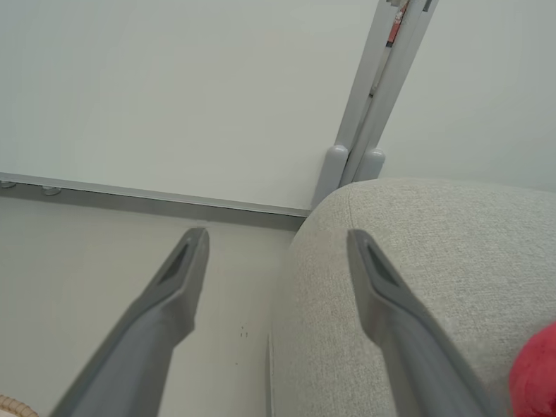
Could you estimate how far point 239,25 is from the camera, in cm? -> Maybe 49.5 cm.
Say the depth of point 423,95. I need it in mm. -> Maybe 576 mm.
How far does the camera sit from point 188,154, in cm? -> Approximately 62.4 cm.
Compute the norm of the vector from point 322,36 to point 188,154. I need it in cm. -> Somewhere around 29.9 cm.
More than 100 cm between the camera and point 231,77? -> Nope
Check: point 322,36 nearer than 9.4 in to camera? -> Nope
